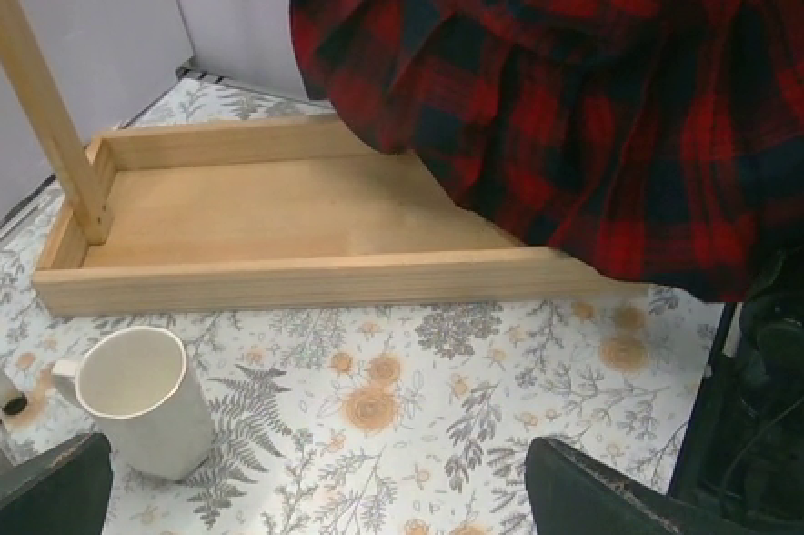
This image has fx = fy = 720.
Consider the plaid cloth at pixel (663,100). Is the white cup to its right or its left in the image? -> left
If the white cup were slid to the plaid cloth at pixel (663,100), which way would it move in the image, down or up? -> up
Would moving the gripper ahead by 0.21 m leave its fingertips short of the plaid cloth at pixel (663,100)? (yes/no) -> yes
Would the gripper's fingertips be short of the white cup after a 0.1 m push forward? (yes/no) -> yes
